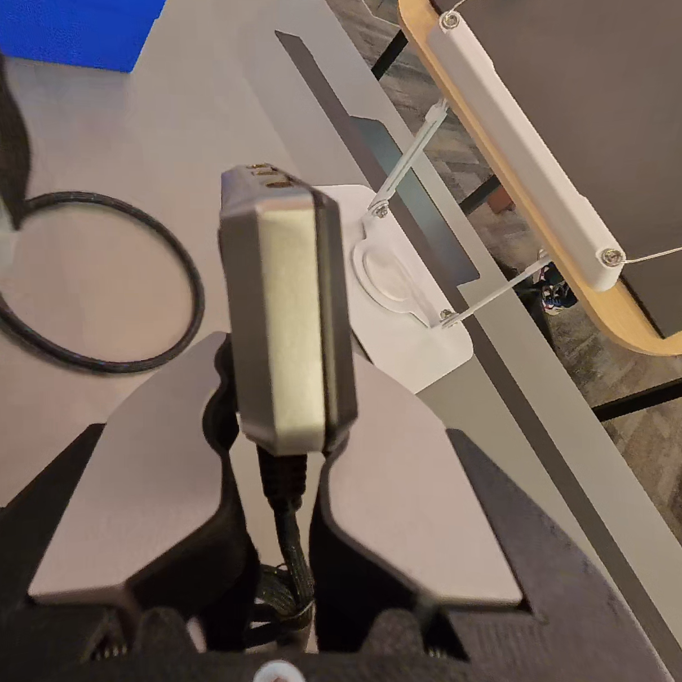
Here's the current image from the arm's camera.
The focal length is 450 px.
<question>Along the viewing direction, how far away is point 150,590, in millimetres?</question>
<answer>57 millimetres.</answer>
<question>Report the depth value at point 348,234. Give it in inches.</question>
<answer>18.5 inches.</answer>
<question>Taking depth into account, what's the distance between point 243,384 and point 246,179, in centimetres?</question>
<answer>4.3 centimetres.</answer>
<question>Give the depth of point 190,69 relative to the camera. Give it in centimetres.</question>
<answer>44.0 centimetres.</answer>
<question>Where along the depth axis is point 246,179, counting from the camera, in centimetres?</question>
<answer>8.7 centimetres.</answer>
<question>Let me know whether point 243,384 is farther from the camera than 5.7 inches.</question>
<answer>No.</answer>
